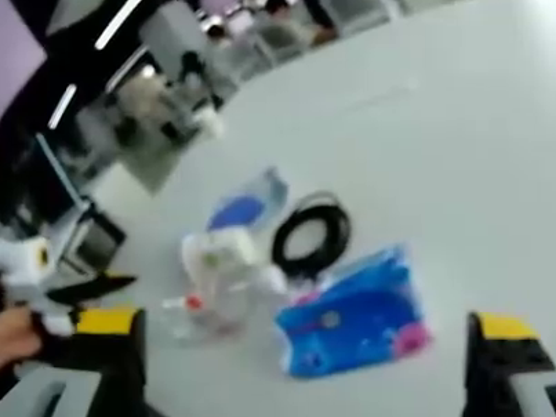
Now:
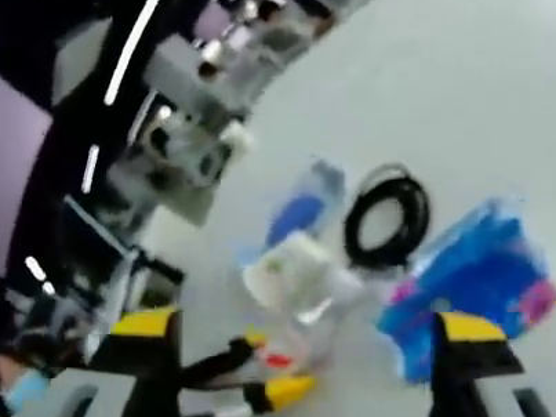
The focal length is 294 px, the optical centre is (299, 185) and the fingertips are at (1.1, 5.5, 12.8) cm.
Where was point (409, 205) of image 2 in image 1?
[333, 230]
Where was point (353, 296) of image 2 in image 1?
[267, 293]
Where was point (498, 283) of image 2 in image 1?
[382, 314]
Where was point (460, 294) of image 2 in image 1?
[349, 314]
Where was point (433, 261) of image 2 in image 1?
[336, 283]
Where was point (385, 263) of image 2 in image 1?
[300, 273]
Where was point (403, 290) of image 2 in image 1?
[306, 299]
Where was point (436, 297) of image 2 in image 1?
[330, 310]
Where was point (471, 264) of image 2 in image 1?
[364, 293]
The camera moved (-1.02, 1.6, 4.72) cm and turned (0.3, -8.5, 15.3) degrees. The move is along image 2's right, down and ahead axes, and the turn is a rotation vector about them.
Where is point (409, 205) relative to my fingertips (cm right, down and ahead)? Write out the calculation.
In image 1: (333, 230)
Lens distortion: too large to triangulate
Depth ≈ 27.8 cm
Right of the camera ≈ 10.9 cm
Down from the camera ≈ 1.9 cm
Offset = (right, down, depth) - fingertips = (10.9, 1.9, 27.8) - (1.1, 5.5, 12.8) = (9.8, -3.6, 15.0) cm
If I closed now, would that point be between the fingertips? no
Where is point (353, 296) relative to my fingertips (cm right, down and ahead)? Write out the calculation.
In image 1: (267, 293)
Lens distortion: too large to triangulate
Depth ≈ 27.8 cm
Right of the camera ≈ 5.4 cm
Down from the camera ≈ 11.2 cm
Offset = (right, down, depth) - fingertips = (5.4, 11.2, 27.8) - (1.1, 5.5, 12.8) = (4.3, 5.7, 15.0) cm
If I closed now, would that point be between the fingertips? no
